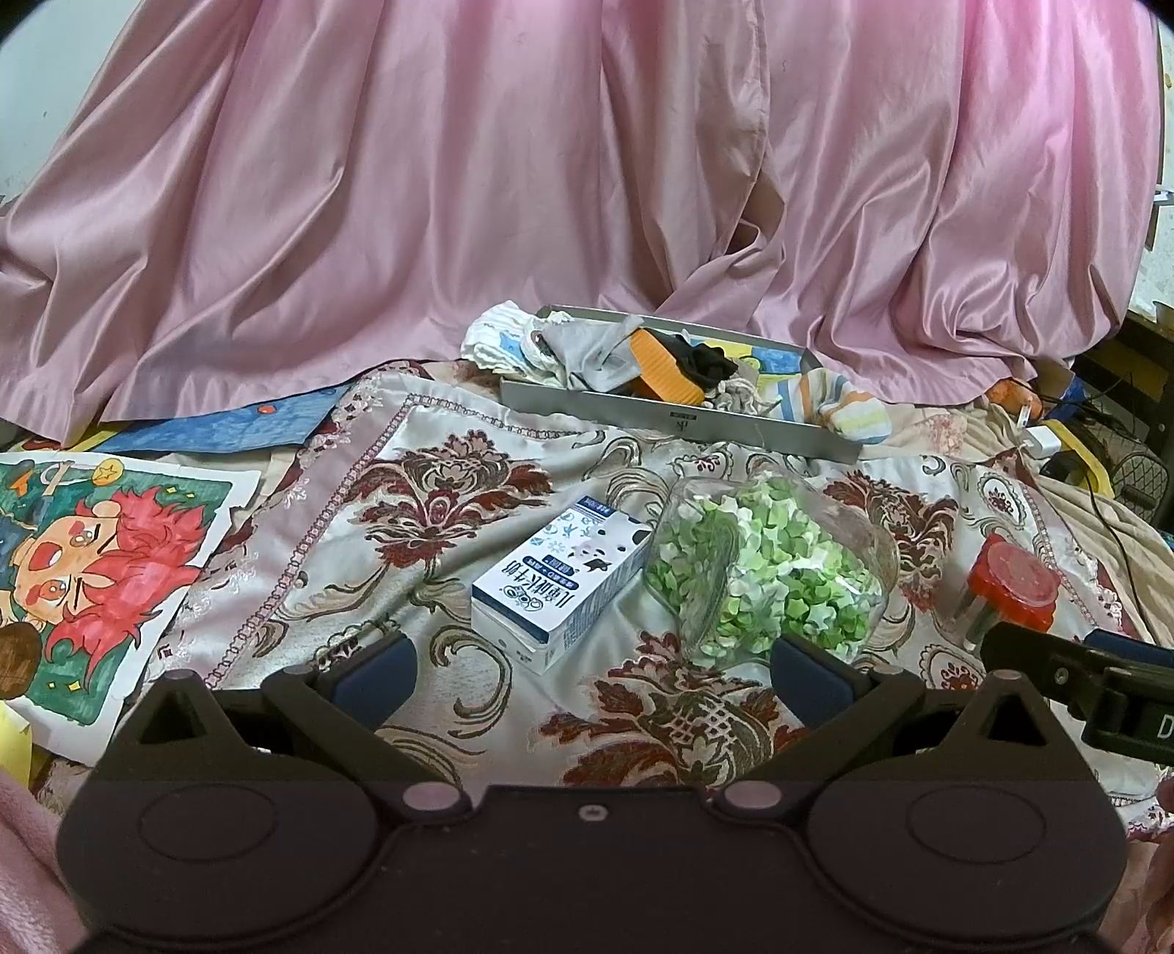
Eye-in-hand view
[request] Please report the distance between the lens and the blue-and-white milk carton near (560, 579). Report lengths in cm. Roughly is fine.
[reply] I'd say 29 centimetres.
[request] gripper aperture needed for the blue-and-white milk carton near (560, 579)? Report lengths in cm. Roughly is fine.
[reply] It measures about 6 centimetres.
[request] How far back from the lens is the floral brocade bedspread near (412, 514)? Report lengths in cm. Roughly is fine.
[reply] About 35 centimetres.
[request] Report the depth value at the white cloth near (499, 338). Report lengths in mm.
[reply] Roughly 493 millimetres.
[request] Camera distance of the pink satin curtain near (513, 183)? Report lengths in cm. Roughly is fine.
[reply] It's about 59 centimetres away.
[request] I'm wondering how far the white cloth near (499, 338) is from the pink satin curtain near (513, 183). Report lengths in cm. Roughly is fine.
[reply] About 26 centimetres.
